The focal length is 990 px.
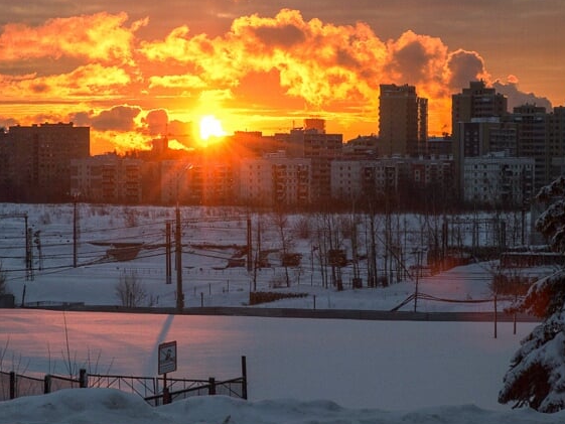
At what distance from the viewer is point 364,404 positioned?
86.0 feet

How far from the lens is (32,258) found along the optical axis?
74388 millimetres

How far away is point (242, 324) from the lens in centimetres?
4325

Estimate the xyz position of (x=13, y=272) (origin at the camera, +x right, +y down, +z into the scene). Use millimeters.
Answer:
(-20942, 4718, 78428)

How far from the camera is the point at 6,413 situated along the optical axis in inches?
558

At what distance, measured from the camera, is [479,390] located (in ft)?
96.0

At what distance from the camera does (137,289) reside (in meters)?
66.1

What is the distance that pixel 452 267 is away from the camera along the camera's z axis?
79074 mm

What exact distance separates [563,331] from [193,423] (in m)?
8.82

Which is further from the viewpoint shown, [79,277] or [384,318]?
[79,277]

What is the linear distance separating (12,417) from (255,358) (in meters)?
20.7

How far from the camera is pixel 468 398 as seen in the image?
27684mm

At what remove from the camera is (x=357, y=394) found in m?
28.1

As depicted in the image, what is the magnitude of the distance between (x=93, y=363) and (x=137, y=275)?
46.6 m

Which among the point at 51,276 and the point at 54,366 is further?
the point at 51,276

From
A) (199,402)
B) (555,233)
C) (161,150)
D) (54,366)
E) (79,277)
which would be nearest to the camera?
(199,402)

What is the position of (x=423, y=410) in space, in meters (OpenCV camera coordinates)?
(2.17, 3.05, 15.25)

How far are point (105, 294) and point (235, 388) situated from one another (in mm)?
41073

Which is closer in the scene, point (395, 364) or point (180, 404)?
point (180, 404)

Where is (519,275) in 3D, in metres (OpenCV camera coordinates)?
(15.79, 4.23, 65.73)

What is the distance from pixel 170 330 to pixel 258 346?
5269mm

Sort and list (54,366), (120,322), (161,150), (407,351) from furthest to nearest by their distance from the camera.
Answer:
(161,150) → (120,322) → (407,351) → (54,366)

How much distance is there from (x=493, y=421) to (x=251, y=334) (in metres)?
25.7
